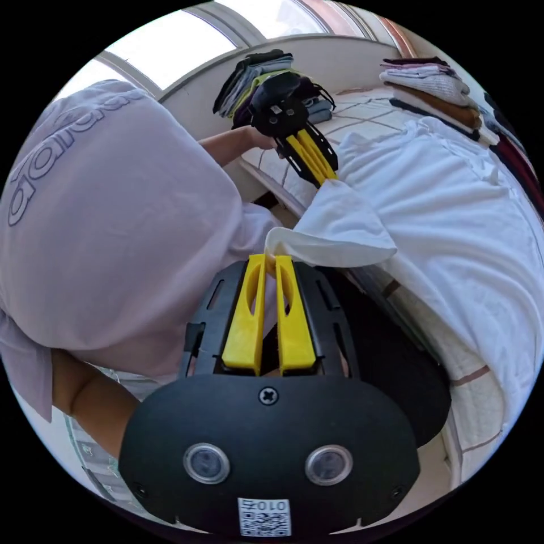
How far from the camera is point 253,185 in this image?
1079 millimetres

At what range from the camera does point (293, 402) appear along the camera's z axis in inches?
1.70

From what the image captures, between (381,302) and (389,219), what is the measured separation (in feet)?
0.386

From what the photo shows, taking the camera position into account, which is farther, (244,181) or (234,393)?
(244,181)

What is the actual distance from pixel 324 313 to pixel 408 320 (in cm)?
18.5

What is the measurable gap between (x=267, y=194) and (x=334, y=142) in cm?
99.4

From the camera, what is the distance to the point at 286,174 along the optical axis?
380 mm

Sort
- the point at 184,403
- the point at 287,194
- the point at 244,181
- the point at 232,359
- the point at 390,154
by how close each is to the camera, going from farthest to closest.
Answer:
the point at 244,181
the point at 287,194
the point at 390,154
the point at 232,359
the point at 184,403

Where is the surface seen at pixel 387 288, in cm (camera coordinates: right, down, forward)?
(15.5, 1.5, 18.3)

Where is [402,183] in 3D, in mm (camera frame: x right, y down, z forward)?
(199, -145, 170)

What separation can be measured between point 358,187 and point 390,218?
0.267 feet

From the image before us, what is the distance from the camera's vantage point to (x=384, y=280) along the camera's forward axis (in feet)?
0.607

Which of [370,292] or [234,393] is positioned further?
[370,292]

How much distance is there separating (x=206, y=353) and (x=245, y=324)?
0.023 m

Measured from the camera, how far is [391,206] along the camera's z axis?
0.177 m

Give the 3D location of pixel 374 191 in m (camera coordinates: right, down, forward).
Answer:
(0.158, -0.134, 0.198)

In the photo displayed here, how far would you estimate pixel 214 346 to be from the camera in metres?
0.065

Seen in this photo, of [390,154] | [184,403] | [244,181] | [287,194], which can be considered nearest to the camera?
[184,403]

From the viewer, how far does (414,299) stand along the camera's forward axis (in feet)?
0.493

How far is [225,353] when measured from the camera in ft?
0.207

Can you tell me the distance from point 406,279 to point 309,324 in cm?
16.8

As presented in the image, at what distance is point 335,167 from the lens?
22.4cm

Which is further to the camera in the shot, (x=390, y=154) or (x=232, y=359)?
(x=390, y=154)
